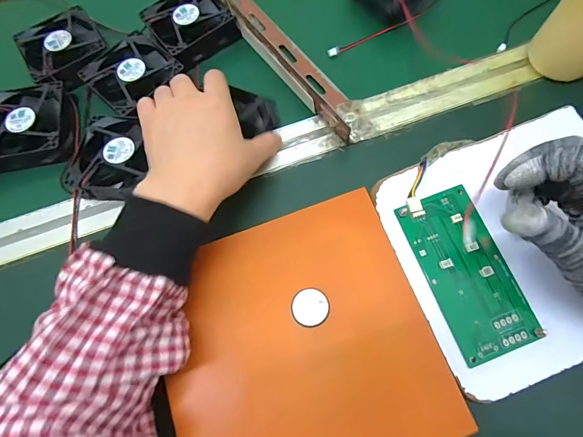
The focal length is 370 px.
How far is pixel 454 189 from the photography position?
0.308 m

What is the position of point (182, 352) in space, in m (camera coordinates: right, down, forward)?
(-0.072, 0.090, 0.251)

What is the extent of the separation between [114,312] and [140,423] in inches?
3.37

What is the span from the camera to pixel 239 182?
293mm

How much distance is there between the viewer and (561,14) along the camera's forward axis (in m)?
0.321

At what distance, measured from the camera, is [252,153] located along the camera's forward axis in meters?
0.313

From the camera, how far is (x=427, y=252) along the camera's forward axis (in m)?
0.296

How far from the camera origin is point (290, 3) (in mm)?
531

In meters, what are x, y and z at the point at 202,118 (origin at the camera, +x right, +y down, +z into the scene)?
(-0.067, -0.077, 0.287)

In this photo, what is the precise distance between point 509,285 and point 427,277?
0.210ft

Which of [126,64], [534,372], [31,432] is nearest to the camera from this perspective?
[31,432]

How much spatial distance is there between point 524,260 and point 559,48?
216 mm

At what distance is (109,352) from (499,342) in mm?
266

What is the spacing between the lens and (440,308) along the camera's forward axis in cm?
28.2

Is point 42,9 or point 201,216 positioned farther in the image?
point 42,9

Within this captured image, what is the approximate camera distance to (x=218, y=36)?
1.356ft

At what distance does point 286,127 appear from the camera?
372 mm

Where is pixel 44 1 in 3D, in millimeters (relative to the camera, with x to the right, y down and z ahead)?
(-297, -263, 466)

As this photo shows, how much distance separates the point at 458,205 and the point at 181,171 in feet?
0.736

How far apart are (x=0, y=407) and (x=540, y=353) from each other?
347 mm

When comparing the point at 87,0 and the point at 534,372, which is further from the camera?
the point at 87,0

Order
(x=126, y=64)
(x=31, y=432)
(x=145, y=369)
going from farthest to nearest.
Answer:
1. (x=126, y=64)
2. (x=145, y=369)
3. (x=31, y=432)
